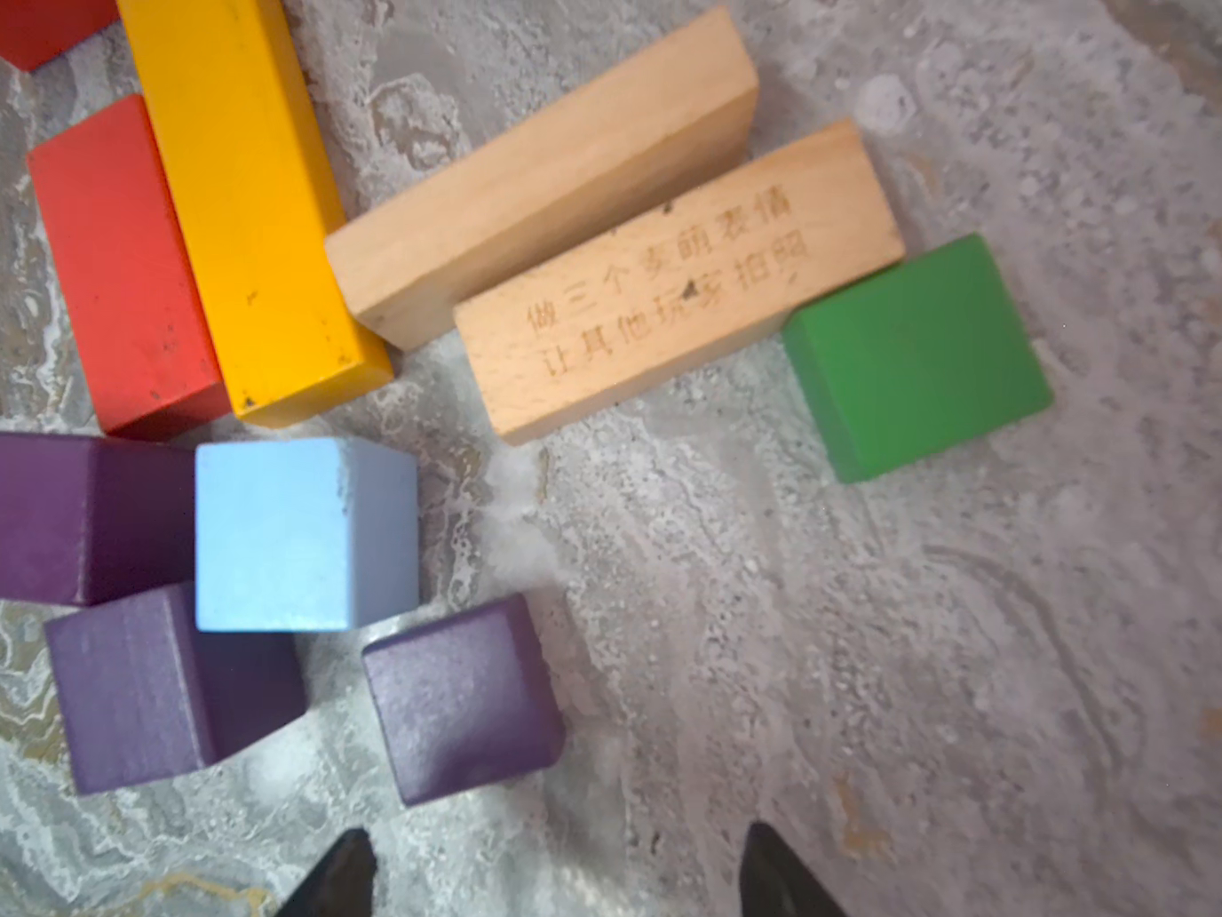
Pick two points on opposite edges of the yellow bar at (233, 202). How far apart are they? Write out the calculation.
Real span ~ 3.2 cm
Edges: (179, 219), (332, 173)
Span in pixels = sqrt((332 - 179)**2 + (219 - 173)**2) = 160 px
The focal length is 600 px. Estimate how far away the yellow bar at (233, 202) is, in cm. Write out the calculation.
Distance = focal length * real span / span in pixels = 600 * 3.2 / 160 = 12.0 cm
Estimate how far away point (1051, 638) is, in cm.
10.8
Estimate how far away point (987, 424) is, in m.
0.096
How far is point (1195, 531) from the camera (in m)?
0.104
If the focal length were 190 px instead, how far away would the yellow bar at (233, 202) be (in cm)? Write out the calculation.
Distance = focal length * real span / span in pixels = 190 * 3.2 / 160 = 3.8 cm
